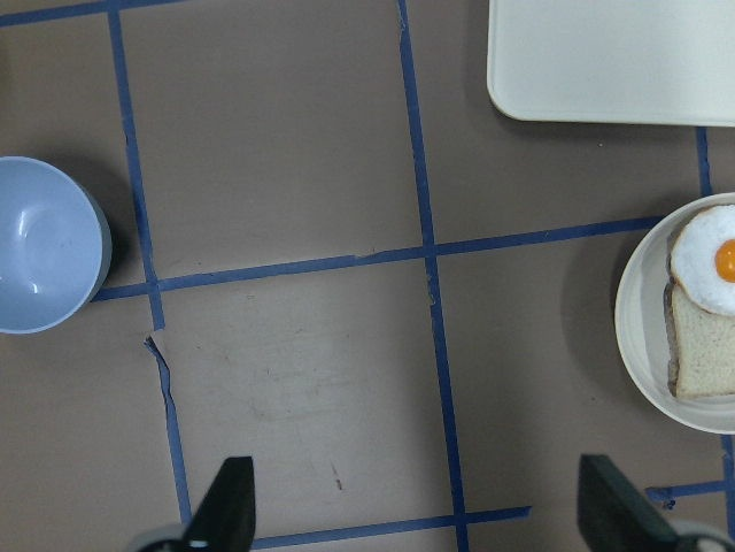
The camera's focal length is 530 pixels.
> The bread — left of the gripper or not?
no
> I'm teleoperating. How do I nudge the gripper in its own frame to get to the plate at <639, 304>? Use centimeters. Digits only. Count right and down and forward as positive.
21.2, -0.3, 29.3
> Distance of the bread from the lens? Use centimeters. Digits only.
43.9
